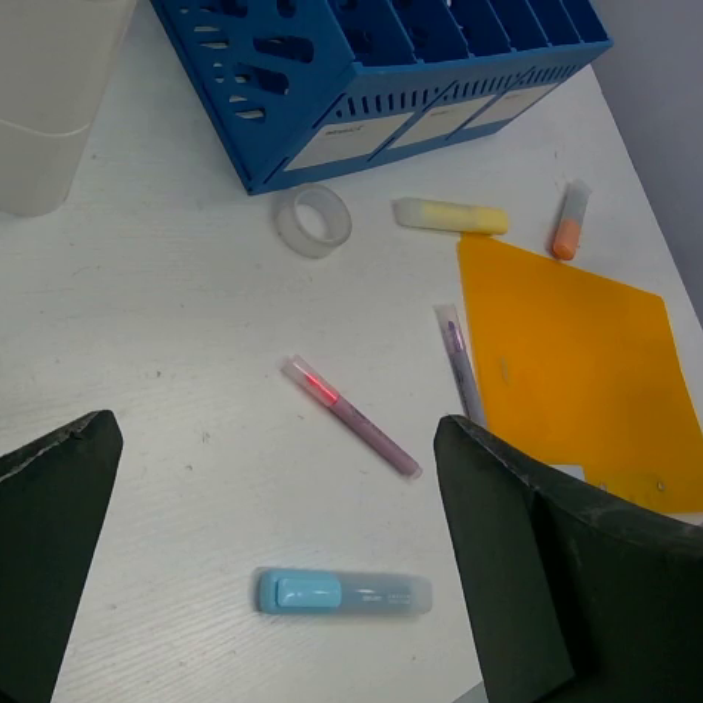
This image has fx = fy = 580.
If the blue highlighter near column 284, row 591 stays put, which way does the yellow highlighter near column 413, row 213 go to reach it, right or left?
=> left
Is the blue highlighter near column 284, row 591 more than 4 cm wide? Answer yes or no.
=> no
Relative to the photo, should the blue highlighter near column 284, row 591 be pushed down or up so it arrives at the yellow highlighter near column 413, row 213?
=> up
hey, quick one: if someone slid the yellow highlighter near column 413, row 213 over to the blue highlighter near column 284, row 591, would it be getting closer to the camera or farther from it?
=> closer
